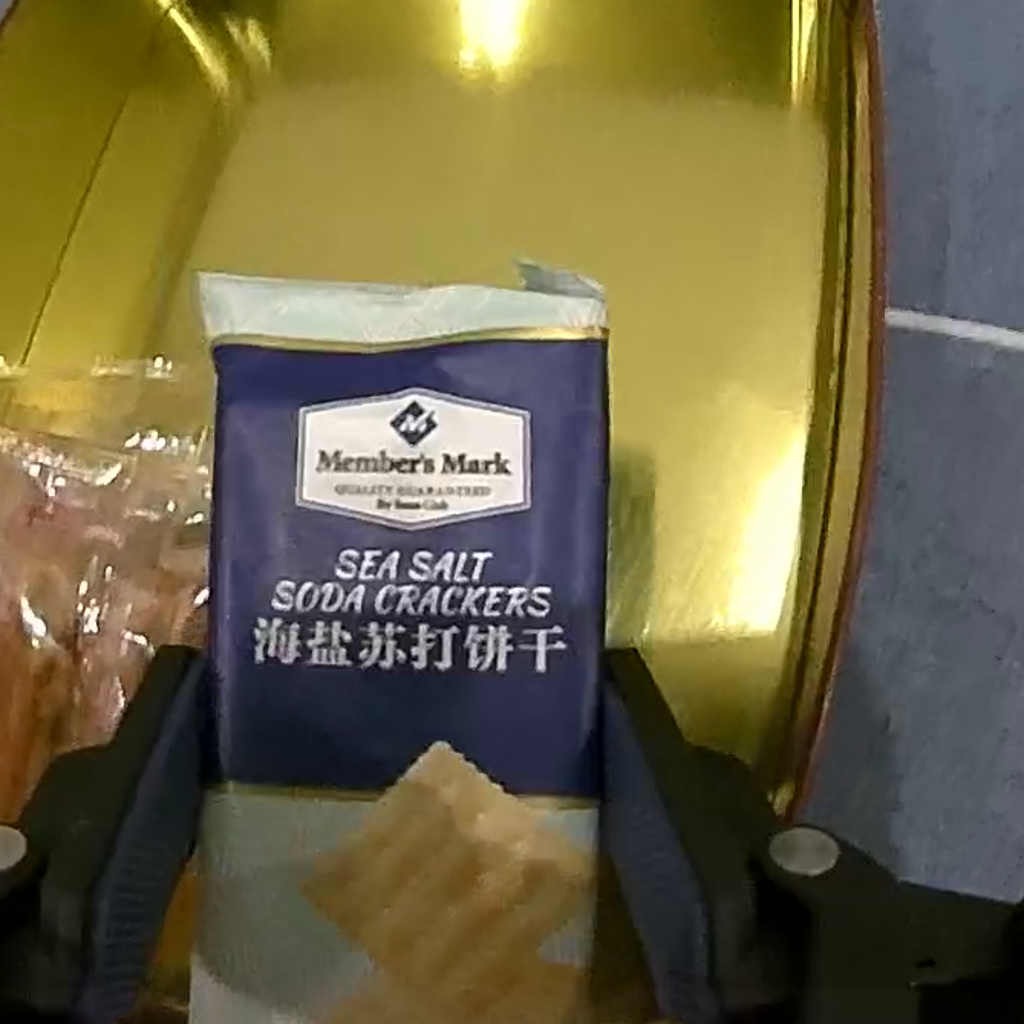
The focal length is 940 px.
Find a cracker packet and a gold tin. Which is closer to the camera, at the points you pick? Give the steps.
Cracker packet: pixel (406, 565), depth ≈ 11.3 cm
Gold tin: pixel (423, 48), depth ≈ 20.5 cm
Comparison: 11.3 < 20.5
Closer: cracker packet
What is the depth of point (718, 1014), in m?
0.063
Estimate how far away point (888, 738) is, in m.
0.131
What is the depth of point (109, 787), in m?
0.088
